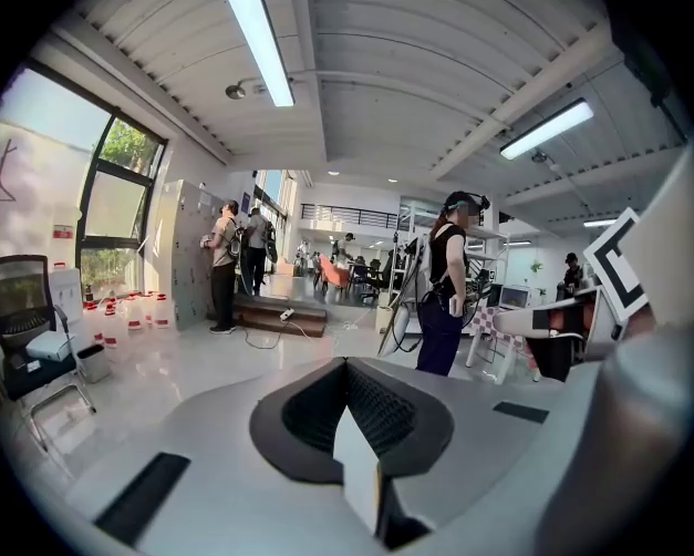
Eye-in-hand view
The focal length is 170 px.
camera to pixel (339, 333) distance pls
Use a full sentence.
Pixel (339, 333) is at a depth of 234.0 centimeters.
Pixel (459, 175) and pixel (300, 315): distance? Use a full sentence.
The Euclidean distance from pixel (459, 175) to pixel (300, 315) measures 372.3 centimeters.
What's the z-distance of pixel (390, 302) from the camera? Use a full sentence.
Pixel (390, 302) sits 271.8 centimeters from the camera.
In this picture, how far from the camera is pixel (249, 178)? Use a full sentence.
The estimated depth of pixel (249, 178) from the camera is 335.6 centimeters.
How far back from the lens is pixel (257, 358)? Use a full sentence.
Looking through the camera, pixel (257, 358) is about 147.6 centimeters away.
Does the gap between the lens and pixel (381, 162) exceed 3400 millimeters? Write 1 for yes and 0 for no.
0
